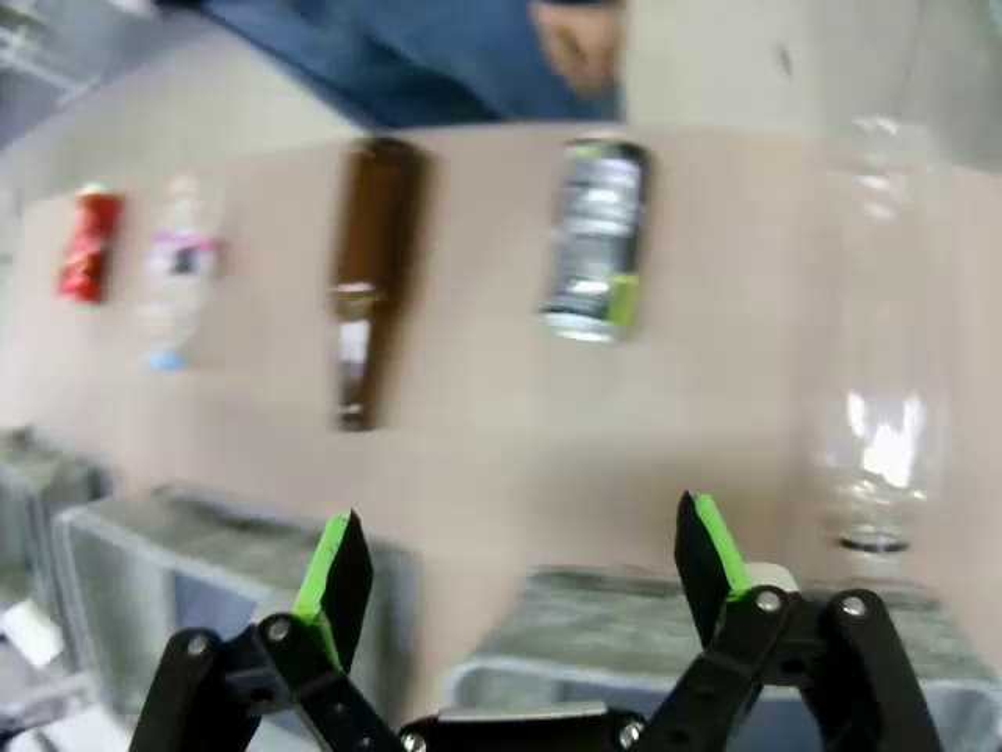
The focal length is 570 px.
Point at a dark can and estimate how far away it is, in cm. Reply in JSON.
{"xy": [595, 238], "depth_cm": 30.1}
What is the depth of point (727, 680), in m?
0.076
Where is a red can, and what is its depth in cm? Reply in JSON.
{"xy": [88, 243], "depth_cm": 48.5}
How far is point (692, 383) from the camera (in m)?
0.324
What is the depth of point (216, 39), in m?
1.561
